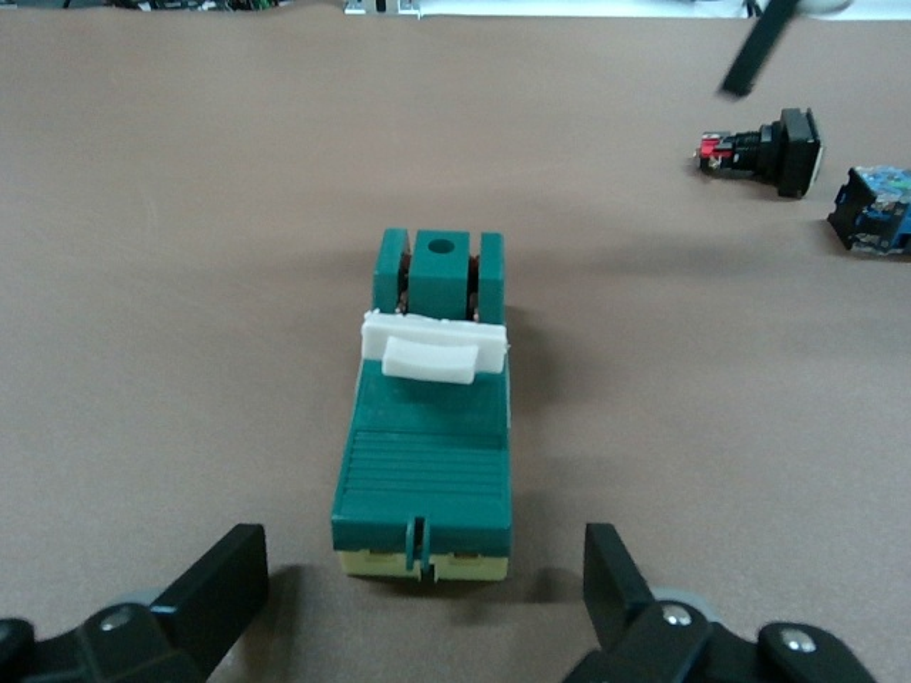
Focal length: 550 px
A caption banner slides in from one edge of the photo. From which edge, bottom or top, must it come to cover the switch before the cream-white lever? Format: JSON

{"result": "bottom"}

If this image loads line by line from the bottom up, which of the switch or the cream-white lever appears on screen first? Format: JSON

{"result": "the switch"}

